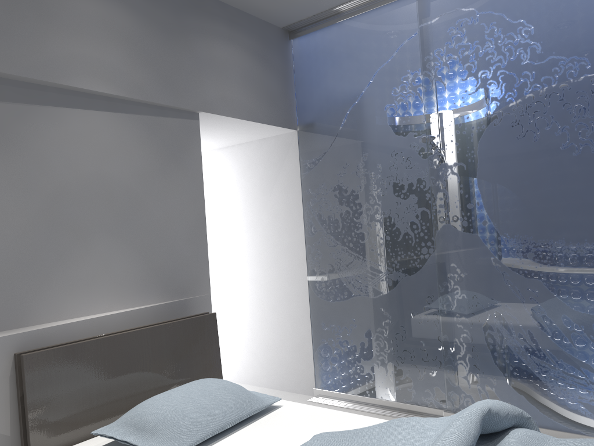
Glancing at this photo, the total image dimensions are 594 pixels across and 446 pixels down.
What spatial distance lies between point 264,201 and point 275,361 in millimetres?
1276

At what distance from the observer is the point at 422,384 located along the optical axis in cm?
328

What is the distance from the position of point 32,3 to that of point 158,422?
1908mm

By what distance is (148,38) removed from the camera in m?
2.82

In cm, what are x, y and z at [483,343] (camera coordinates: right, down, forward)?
(109, 70, 300)

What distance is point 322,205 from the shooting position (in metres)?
3.73

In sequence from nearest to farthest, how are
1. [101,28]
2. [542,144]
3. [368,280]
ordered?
[101,28], [542,144], [368,280]

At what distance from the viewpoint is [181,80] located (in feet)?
9.83

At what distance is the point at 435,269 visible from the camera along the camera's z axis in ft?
10.5

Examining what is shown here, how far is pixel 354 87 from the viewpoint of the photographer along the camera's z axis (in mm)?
3532

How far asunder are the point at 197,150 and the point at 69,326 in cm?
127

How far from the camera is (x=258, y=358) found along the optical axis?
13.8ft

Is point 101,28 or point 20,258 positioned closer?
point 20,258

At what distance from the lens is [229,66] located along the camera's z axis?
333 centimetres

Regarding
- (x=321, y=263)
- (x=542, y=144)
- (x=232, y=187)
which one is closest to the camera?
(x=542, y=144)

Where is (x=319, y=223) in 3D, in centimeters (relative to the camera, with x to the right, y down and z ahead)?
(16, 0, 375)

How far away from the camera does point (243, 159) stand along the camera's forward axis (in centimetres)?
424

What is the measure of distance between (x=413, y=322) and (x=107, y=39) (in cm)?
242

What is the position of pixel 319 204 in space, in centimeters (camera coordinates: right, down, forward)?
(16, -13, 374)

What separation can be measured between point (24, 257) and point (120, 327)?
0.56 m

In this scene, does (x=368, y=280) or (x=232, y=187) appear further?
(x=232, y=187)

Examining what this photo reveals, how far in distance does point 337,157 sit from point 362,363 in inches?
56.8

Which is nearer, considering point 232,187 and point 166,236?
point 166,236
